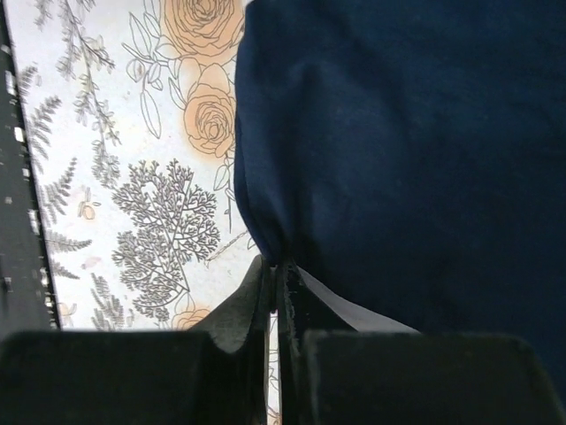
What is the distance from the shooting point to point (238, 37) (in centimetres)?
13.8

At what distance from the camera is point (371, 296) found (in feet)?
0.444

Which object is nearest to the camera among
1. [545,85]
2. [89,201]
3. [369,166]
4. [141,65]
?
[545,85]

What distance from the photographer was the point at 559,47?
9.8 centimetres

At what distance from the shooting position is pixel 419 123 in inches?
4.54

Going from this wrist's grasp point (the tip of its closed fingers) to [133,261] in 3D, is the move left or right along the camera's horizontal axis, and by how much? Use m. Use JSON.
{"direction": "left", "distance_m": 0.071}

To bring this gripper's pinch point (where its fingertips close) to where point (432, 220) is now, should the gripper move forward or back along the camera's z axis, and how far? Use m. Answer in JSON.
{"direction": "back", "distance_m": 0.028}

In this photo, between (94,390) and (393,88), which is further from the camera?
(393,88)

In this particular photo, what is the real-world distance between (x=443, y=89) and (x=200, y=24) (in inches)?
3.57

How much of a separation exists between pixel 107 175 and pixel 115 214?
0.019 m

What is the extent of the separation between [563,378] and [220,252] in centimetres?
12.9

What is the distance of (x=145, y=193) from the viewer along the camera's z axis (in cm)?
17.5

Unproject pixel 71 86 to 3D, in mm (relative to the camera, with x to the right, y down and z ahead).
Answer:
(-99, -59, 176)

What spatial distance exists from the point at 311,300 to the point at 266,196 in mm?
50

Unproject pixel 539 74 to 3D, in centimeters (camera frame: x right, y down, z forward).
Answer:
(6.7, -3.6, 10.1)

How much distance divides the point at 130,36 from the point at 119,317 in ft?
0.461

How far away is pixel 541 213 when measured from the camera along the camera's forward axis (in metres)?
0.110

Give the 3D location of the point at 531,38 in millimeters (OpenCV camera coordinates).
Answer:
(64, -45, 99)

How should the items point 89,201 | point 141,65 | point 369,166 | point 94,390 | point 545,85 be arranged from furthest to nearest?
point 89,201, point 141,65, point 369,166, point 545,85, point 94,390

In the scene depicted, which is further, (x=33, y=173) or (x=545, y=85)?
(x=33, y=173)

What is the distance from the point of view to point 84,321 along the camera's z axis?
219mm

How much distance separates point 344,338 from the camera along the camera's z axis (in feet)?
0.109

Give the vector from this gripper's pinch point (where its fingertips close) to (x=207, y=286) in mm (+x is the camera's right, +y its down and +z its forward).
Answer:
(-31, 14, 25)

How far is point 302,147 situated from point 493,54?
61mm

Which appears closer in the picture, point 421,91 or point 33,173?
point 421,91

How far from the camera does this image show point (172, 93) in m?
0.155

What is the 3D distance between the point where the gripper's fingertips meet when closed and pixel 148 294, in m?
0.081
